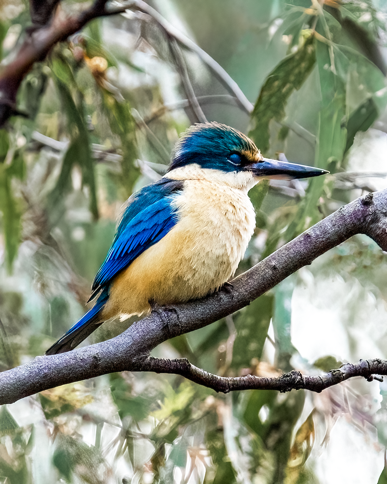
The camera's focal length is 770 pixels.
Estimate the camera's range to the bird.
Options: 39.4 cm | 21.8 cm

39.4 cm

Estimate the camera's range to the twig at [186, 104].
Options: 34.0 cm | 58.2 cm

58.2 cm

Estimate the camera's range to the leaf at [75, 150].
Options: 55.5 cm | 82.9 cm

55.5 cm

Estimate the camera's range to the spot at [363, 97].
Options: 85.3 cm | 137.8 cm | 52.7 cm

52.7 cm

Estimate the camera's range to the spot at [41, 131].
Options: 60.5 cm | 129.3 cm | 88.5 cm | 189.0 cm

60.5 cm

Estimate the camera's range to the spot at [236, 181].
Options: 42.5 cm | 20.6 cm

42.5 cm

Tell me the distance from the viewpoint to the spot at [355, 121].
Options: 104.1 cm | 52.0 cm | 13.0 cm | 26.0 cm

52.0 cm

